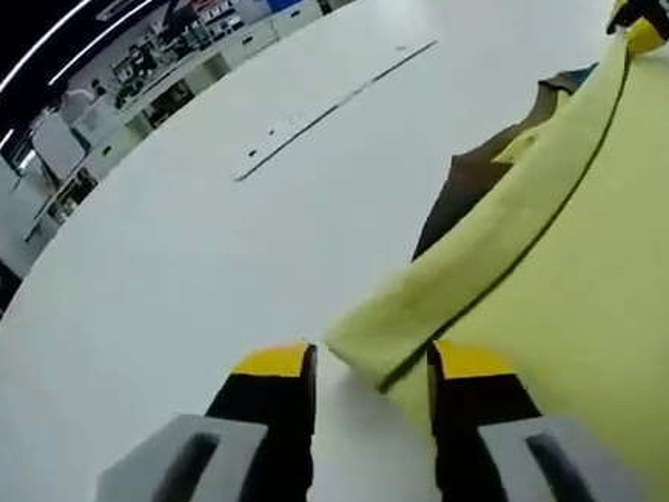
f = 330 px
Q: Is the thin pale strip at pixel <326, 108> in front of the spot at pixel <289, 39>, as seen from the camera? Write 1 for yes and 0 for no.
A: 1
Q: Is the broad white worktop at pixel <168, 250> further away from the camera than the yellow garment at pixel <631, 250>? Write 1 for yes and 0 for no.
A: 1
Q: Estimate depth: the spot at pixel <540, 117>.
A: 171 mm
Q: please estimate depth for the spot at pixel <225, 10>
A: 4432 mm
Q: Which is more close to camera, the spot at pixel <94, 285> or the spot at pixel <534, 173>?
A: the spot at pixel <534, 173>
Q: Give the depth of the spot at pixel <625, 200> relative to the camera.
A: 113 mm
